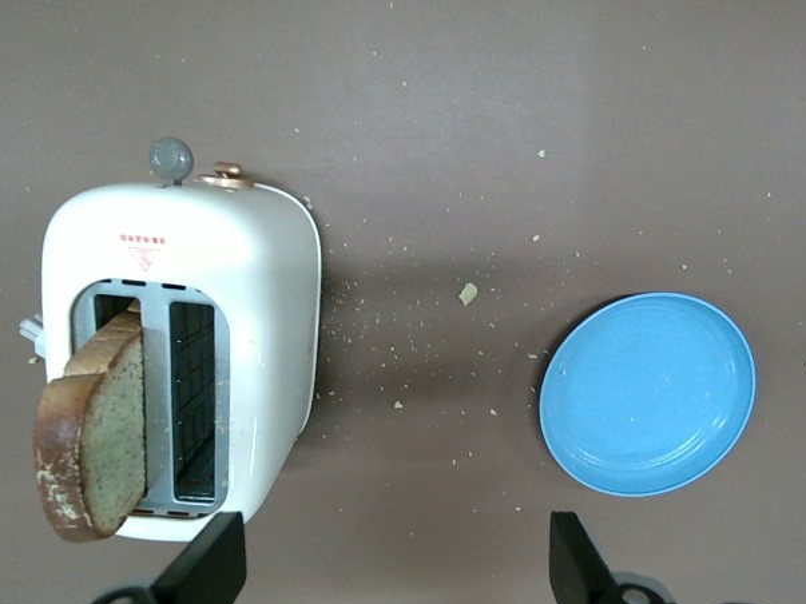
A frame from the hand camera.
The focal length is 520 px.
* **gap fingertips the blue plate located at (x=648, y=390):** 38.4cm
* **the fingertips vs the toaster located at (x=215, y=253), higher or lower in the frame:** lower
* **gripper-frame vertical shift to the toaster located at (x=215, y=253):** up 9.1cm
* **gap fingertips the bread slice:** 17.7cm
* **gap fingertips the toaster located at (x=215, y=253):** 18.8cm
